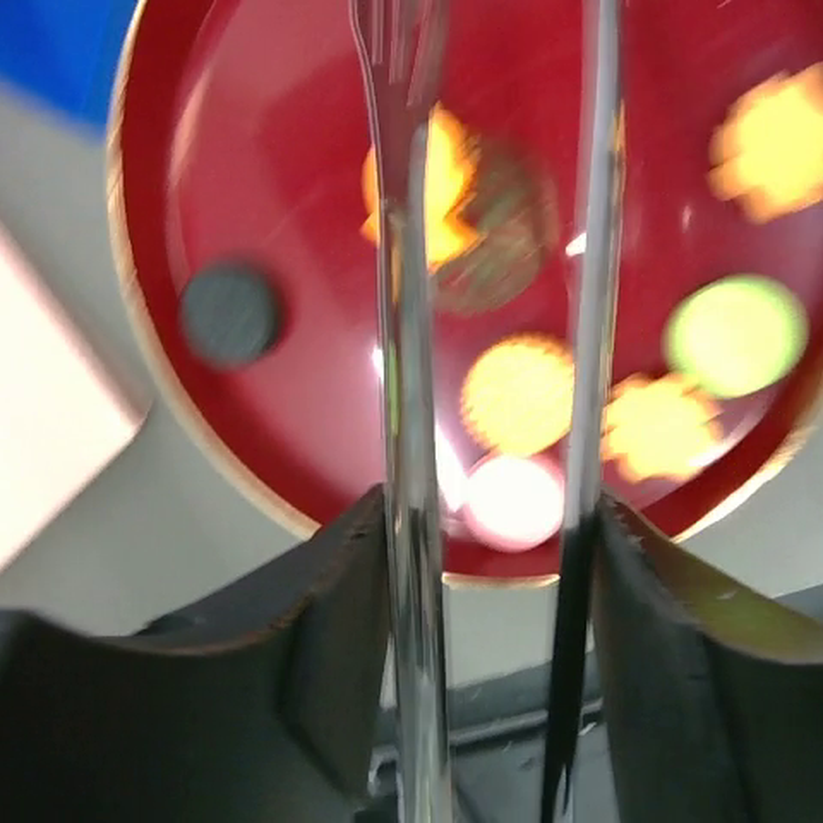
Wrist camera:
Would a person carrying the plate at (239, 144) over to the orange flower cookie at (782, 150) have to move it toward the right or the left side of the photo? right
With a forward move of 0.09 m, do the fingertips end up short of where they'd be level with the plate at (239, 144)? yes
